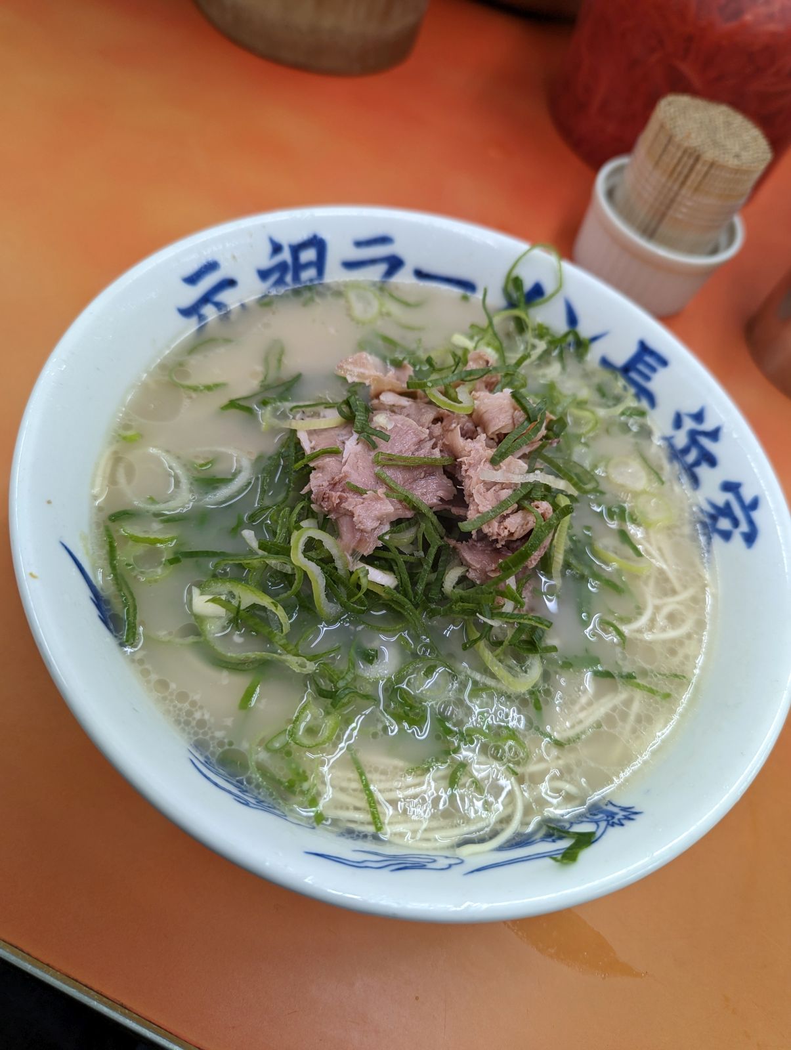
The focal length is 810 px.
### I'd like the distance from the camera to the white plastic cup seen at <641, 255>. Answer in inches. Round it.
about 12 inches

### I need to know which of pixel <425, 132> and the pork slice pile seen at <425, 481> is farther from the camera.
pixel <425, 132>

### how far apart the chopped green onion seen at <122, 591> and the white plastic cup seen at <641, 255>
Answer in inches. Round it.
about 9 inches

### Please tell me the depth of the chopped green onion seen at <122, 591> as seen from the camera. Answer in inches. Round it.
about 8 inches

### What's the distance from my viewpoint to pixel <10, 4>, in inches? Round it.
about 14 inches

### Can you tell how far pixel <61, 103> is from the camera, in inches? Round it.
about 13 inches

### Straight-line distance, pixel <61, 103> to the pork slice pile seen at <425, 481>, in inches? Round it.
about 10 inches

### the depth at pixel <572, 104>, in inches? Round it.
about 15 inches

